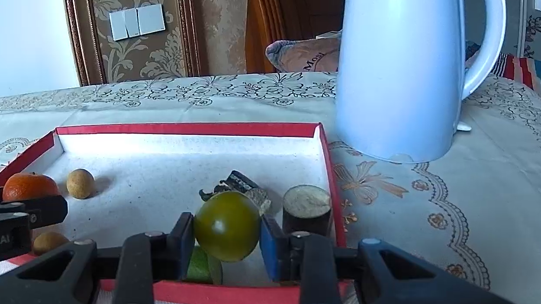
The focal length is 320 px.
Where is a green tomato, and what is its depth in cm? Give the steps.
Pixel: (227, 222)
Endpoints: (209, 254), (247, 198)
Size in the image = √((247 − 209)² + (254 − 198)²) = 68 px
Physical size ≈ 3.0 cm
Distance = focal length × physical size / size in the image = 320 × 3.0 / 68 = 14.1 cm
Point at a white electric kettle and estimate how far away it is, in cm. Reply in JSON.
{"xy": [403, 83], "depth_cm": 27.3}
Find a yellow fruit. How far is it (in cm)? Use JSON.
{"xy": [80, 180], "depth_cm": 28.0}
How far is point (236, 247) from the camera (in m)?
0.131
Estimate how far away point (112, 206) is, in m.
0.276
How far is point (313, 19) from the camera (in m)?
1.235
